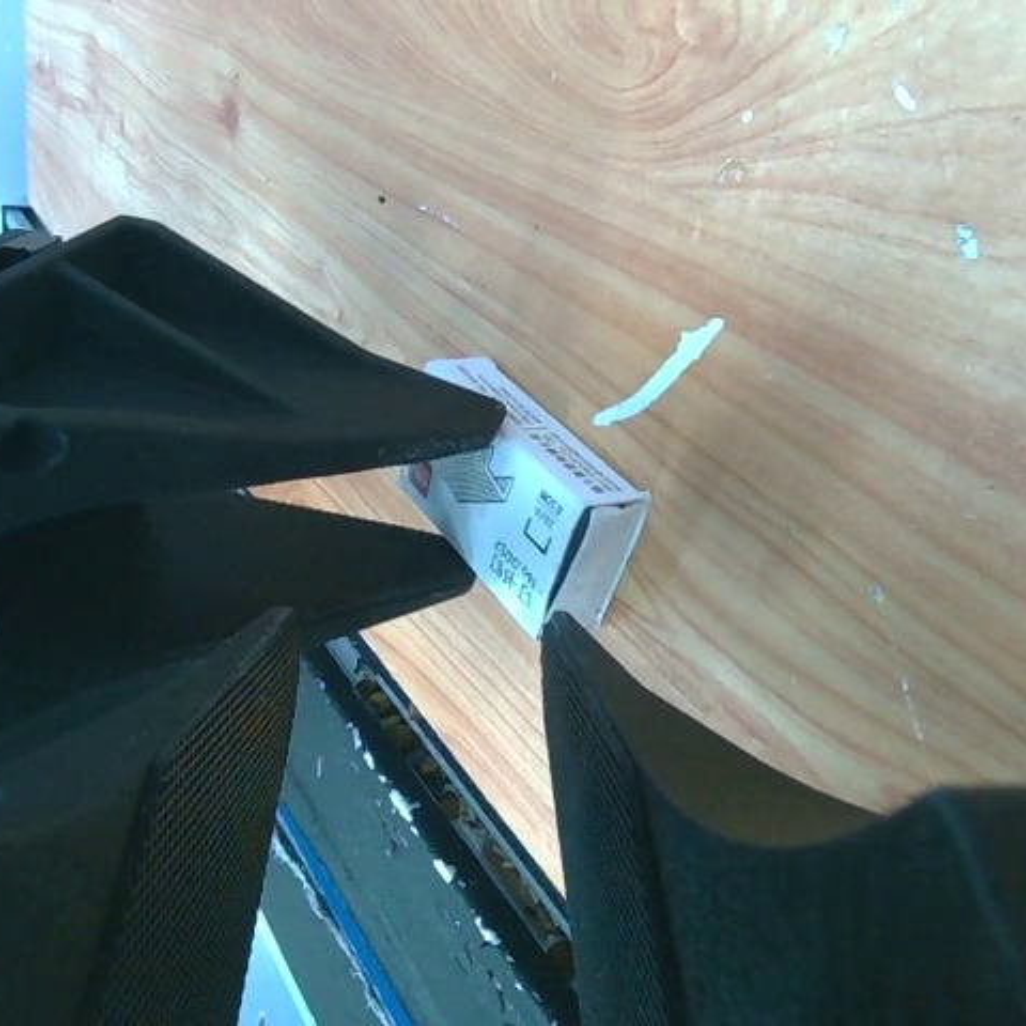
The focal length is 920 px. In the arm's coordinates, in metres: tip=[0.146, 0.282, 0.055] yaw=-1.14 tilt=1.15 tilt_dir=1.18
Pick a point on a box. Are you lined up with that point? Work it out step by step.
Box: pixel (535, 511)
Where the gripper would land if lowered vertically: (608, 597)
Error right in the picture ≈ -0.003 m
Error up in the picture ≈ 0.017 m
Picture right, in the arm's axes = (cos(yaw), sin(yaw)) = (cos(-1.14), sin(-1.14)) = (0.418, -0.909)
Picture up, in the arm's axes = (-sin(yaw), cos(yaw)) = (0.909, 0.418)
Move = error right × picture right + error up × picture up = -0.003 × (0.418, -0.909) + 0.017 × (0.909, 0.418) = (0.014, 0.010) m
Target = tip + move = (0.146, 0.282) + (0.014, 0.010) = (0.160, 0.292) m
Length of the move = √(0.014² + 0.010²) = 0.017 m
Lined up (within 0.02 m)? 0.017 < 0.02, so yes
